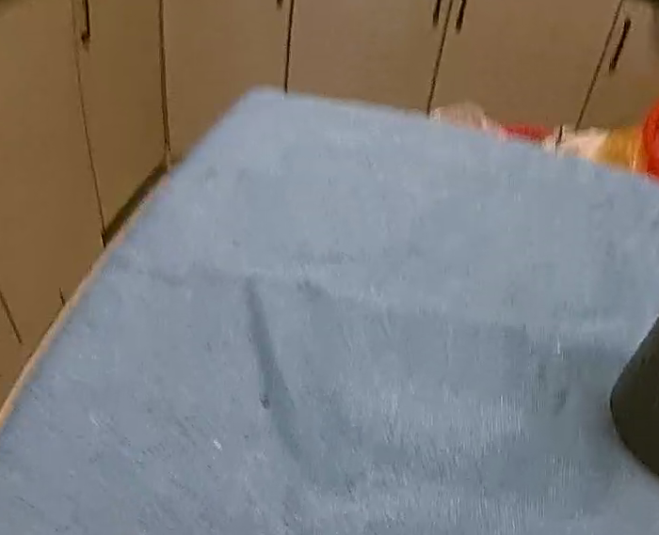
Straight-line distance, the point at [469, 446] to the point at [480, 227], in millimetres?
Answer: 158 millimetres
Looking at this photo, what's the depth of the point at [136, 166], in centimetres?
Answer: 152.4 centimetres
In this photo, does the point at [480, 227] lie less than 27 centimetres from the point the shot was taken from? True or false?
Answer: false
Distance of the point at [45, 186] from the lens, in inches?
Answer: 44.3 inches
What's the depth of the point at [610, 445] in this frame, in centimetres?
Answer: 22.6 centimetres
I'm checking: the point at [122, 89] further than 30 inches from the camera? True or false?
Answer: true
